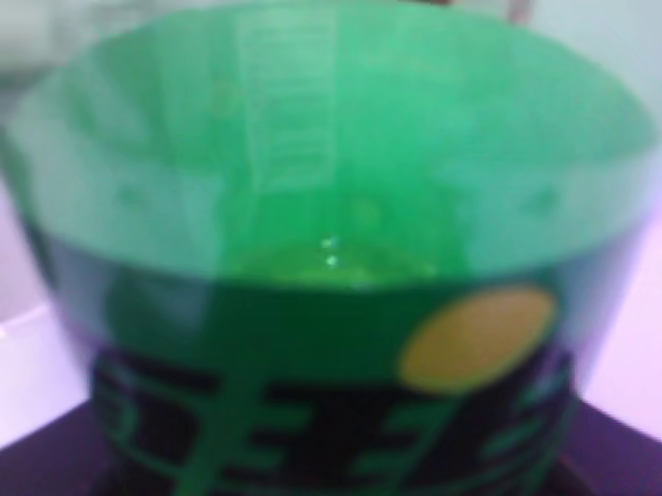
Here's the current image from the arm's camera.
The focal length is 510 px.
What distance separates the spot at pixel (x=626, y=477) from the camera? Answer: 5.5 centimetres.
The spot at pixel (x=642, y=468) closer than 9 centimetres to the lens? Answer: Yes.
Camera-to-spot at pixel (x=627, y=438) range? Answer: 6.4 centimetres.
